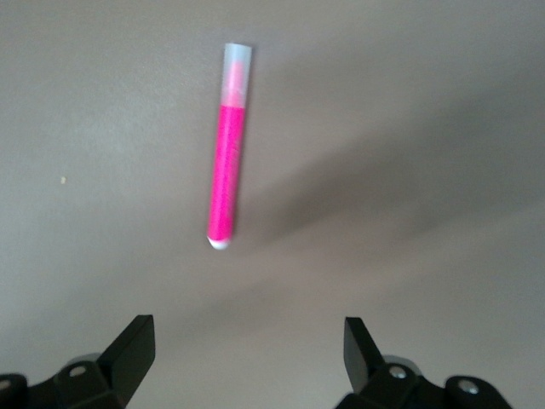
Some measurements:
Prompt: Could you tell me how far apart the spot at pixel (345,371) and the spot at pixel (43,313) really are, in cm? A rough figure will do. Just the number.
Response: 26

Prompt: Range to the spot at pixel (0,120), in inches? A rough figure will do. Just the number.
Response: 8

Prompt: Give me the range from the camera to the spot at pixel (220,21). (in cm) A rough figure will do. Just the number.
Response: 19

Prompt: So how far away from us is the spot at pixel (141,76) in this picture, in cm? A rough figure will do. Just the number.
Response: 20

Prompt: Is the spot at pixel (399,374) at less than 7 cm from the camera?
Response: No.

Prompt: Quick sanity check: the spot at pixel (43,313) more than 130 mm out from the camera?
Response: Yes.

